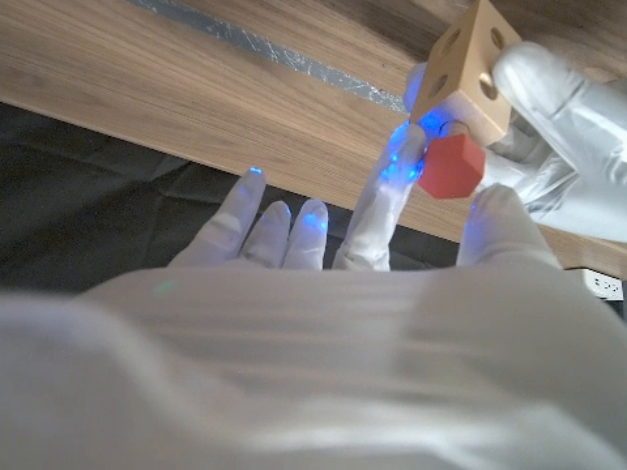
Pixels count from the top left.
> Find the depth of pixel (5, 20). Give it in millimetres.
278 mm.
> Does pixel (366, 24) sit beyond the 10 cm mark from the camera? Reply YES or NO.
YES.
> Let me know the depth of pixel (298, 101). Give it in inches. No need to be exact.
13 in.
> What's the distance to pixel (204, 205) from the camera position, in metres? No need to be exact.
0.48 m.
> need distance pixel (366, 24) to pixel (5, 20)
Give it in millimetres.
338 mm.
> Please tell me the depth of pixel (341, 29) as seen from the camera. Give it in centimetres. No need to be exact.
24 cm.
